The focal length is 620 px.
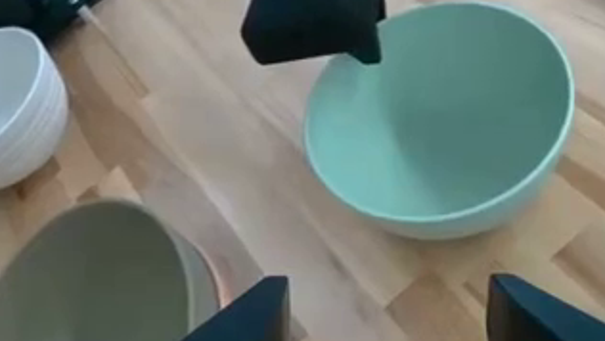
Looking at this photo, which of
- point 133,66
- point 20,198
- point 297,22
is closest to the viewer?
point 297,22

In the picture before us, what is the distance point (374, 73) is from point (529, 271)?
0.525 ft

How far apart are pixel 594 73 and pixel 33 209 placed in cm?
44.8

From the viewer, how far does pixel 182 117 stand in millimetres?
527

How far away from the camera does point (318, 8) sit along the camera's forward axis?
285mm

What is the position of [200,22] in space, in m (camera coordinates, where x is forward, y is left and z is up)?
(0.588, 0.094, 0.137)

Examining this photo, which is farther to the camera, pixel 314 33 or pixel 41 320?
pixel 41 320

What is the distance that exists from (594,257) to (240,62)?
0.325 metres

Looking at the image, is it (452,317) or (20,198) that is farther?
(20,198)

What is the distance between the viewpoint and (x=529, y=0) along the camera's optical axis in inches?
18.04

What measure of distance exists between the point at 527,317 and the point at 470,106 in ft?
1.081

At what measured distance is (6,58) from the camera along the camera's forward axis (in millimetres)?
568

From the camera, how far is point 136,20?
24.69 inches

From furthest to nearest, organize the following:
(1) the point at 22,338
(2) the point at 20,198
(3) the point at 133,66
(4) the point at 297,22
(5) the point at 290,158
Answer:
(3) the point at 133,66 > (2) the point at 20,198 > (5) the point at 290,158 > (1) the point at 22,338 > (4) the point at 297,22

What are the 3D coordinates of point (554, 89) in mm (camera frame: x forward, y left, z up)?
(333, -137, 44)

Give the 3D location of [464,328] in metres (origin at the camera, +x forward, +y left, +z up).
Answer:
(0.346, -0.092, -0.090)

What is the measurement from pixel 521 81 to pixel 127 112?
34.3 cm

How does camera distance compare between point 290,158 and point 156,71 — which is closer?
point 290,158

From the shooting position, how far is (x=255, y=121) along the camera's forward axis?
494 millimetres

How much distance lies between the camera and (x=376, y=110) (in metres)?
0.417

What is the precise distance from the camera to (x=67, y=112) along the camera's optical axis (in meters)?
0.587

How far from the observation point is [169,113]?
1.759 ft

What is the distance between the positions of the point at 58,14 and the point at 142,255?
1.218 ft
